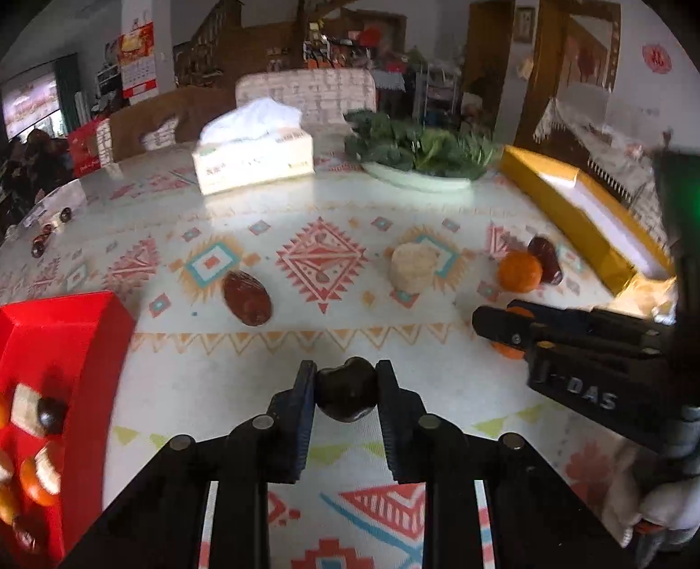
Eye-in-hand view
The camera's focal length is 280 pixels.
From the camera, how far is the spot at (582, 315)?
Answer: Looks like 0.129 meters.
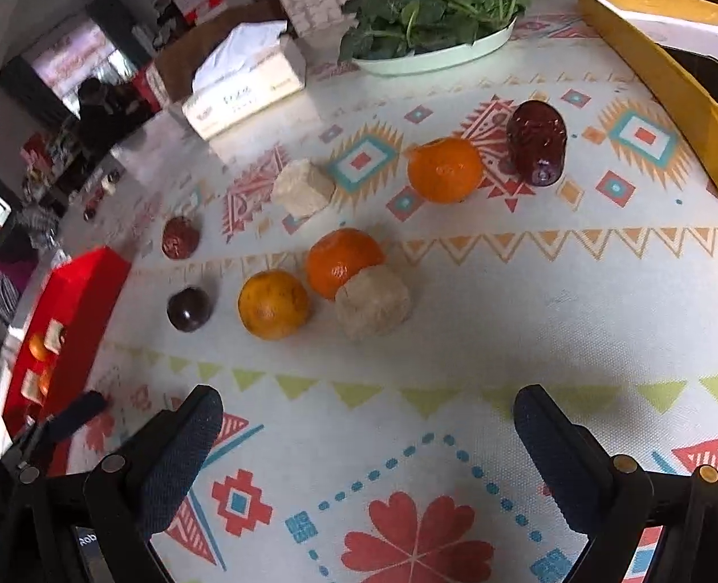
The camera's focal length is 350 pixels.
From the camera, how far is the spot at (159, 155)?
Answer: Looks like 0.456 meters.
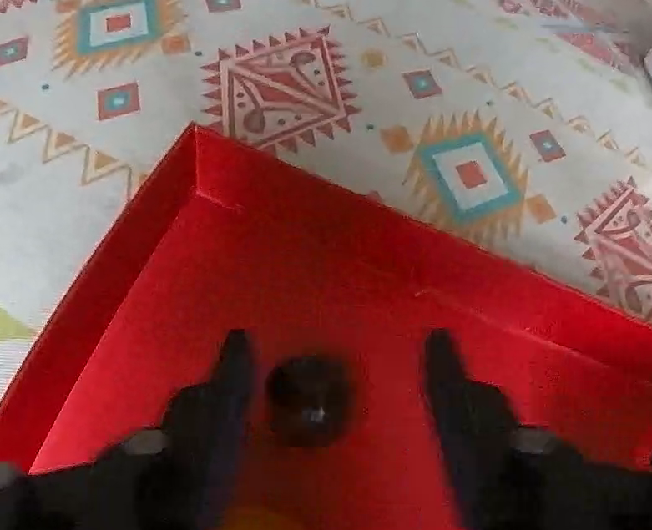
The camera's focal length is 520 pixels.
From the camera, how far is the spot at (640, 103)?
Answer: Looks like 0.289 meters.
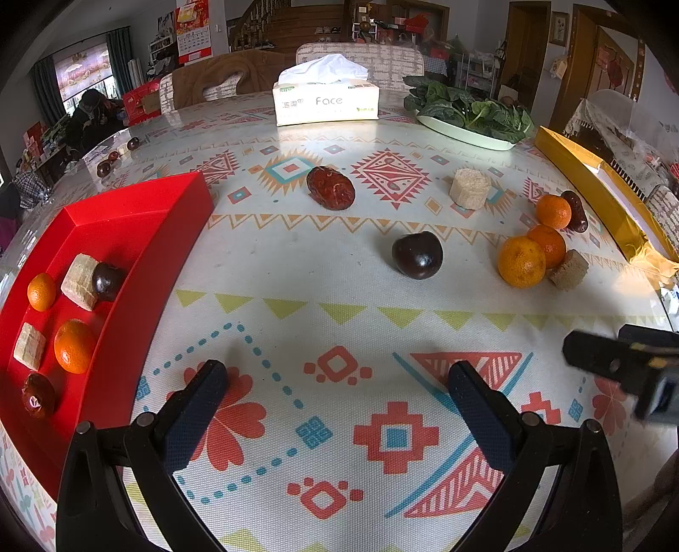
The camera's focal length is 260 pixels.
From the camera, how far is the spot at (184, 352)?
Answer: Looks like 0.119 meters.
